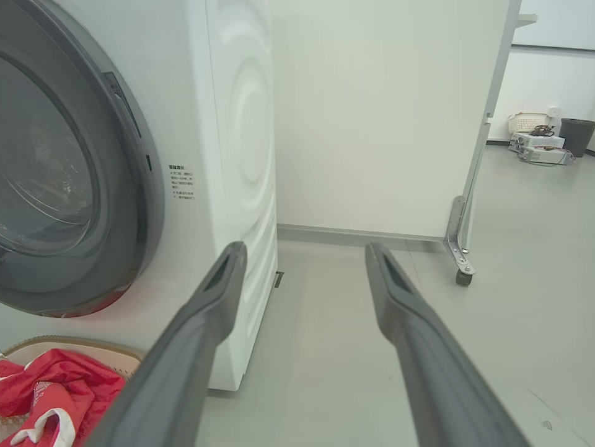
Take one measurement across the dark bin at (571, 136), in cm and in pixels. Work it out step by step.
Actual size ≈ 21.4 cm
Edge pixels: (559, 134), (590, 140)
Size in pixels = sqrt((590 - 559)^2 + (140 - 134)^2) = 32 px
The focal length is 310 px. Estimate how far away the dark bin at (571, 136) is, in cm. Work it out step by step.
Depth = focal length * actual size / size in pixels = 310 * 21.4 / 32 = 207.3 cm
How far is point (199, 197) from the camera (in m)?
0.37
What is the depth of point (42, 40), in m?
0.28
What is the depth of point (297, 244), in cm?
105.1
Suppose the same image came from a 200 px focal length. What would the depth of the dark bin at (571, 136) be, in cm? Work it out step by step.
Depth = focal length * actual size / size in pixels = 200 * 21.4 / 32 = 133.8 cm
